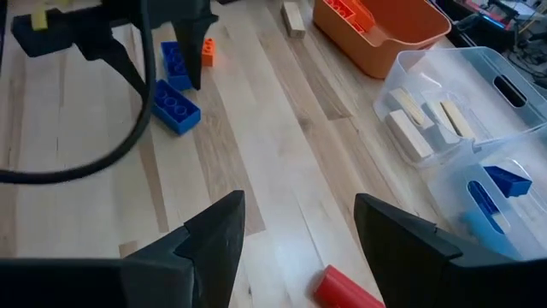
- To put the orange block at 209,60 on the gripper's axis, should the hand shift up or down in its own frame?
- Go up.
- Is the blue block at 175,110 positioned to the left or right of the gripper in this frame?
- Left, judging by the image.
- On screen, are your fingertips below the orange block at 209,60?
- Yes.
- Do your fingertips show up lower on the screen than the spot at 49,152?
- Yes.
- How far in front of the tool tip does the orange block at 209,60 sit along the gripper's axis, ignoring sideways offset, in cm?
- Around 30.2 cm forward.
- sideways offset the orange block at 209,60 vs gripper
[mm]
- 103 mm to the left, roughly.
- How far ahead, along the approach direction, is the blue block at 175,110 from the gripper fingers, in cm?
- About 21.2 cm along the axis.
